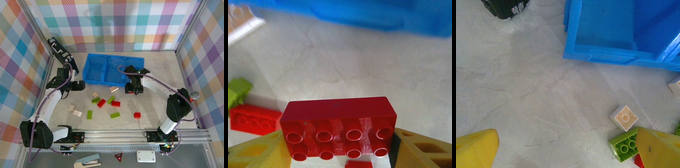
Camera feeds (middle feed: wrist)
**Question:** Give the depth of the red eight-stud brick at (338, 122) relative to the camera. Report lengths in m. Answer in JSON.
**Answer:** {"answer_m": 0.075}

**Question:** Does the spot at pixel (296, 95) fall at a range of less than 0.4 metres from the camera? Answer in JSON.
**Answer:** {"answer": true}

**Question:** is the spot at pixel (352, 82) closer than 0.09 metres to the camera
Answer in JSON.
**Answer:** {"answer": false}

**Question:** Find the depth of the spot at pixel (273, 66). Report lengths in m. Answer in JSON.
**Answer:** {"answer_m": 0.181}

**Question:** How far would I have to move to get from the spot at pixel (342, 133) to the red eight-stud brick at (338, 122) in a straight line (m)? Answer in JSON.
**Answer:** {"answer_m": 0.008}

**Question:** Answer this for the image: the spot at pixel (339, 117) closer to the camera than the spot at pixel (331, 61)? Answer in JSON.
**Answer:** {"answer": true}

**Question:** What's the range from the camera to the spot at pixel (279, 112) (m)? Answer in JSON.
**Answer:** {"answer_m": 0.192}

